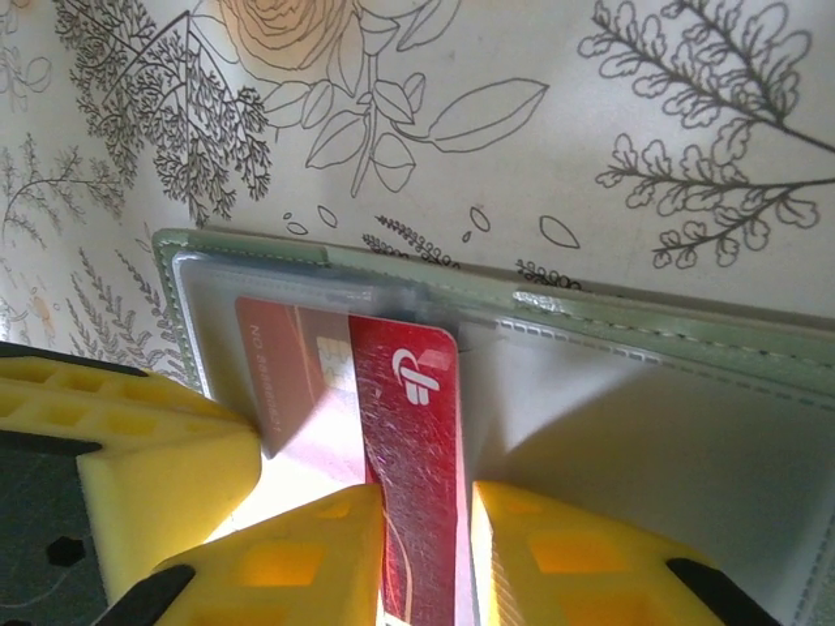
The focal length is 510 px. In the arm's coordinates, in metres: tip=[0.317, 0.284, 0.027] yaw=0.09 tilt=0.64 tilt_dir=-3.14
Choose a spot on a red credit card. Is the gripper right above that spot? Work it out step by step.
Red credit card: pixel (407, 391)
Going straight down, the gripper lands at: (435, 498)
Error right in the picture ≈ -0.005 m
Error up in the picture ≈ 0.022 m
Picture right, in the arm's axes = (cos(yaw), sin(yaw)) = (cos(0.09), sin(0.09)) = (0.996, 0.090)
Picture up, in the arm's axes = (-sin(yaw), cos(yaw)) = (-0.090, 0.996)
Move = error right · picture right + error up · picture up = -0.005 · (0.996, 0.090) + 0.022 · (-0.090, 0.996) = (-0.007, 0.021) m
New position = tip + move = (0.317, 0.284) + (-0.007, 0.021) = (0.310, 0.305) m
Length of the move = √((-0.007)² + 0.021²) = 0.022 m
Lined up (within 0.02 m)? 0.022 ≥ 0.02, so no
